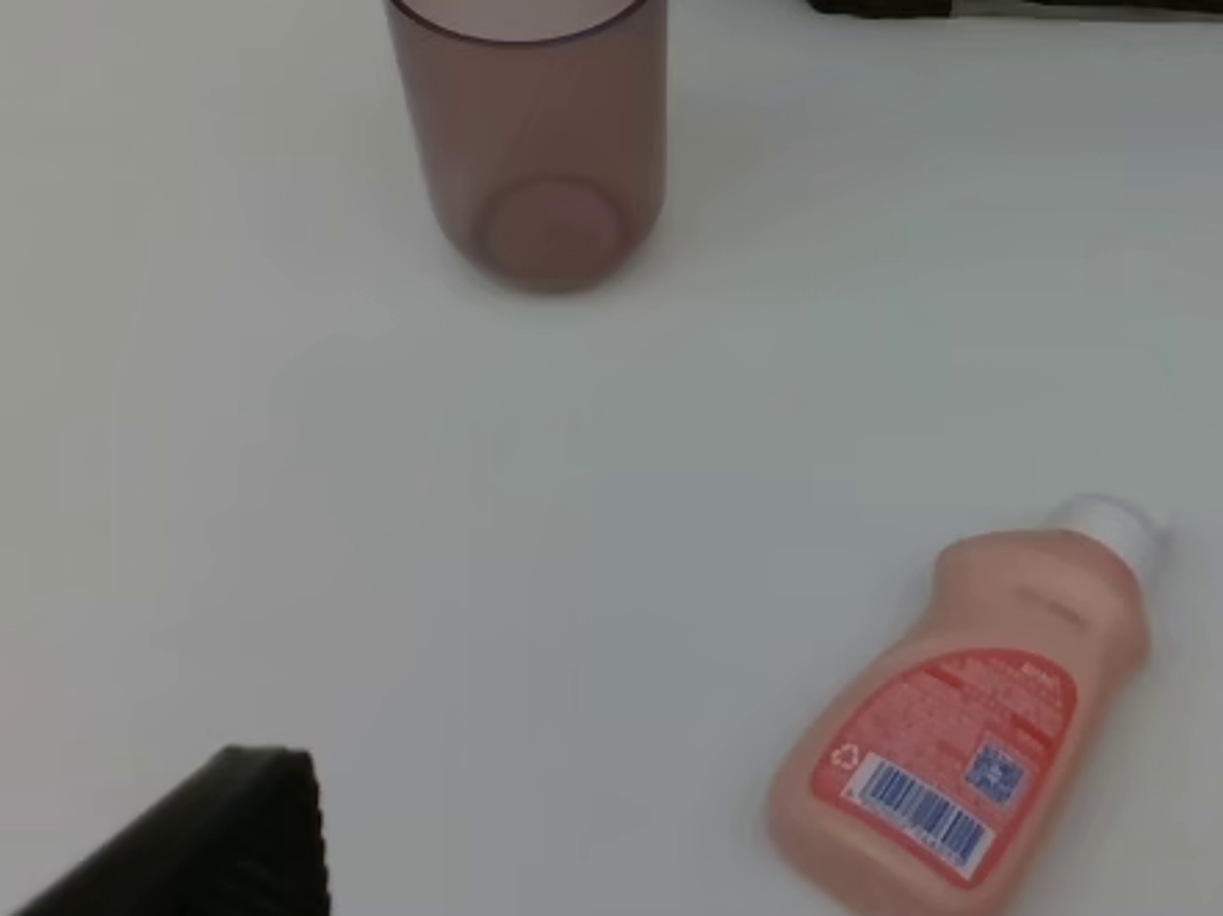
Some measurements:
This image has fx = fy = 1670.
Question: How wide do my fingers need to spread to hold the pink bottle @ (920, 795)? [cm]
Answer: 4.6

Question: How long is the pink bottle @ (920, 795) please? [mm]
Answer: 116

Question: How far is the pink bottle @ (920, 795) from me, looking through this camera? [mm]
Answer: 354

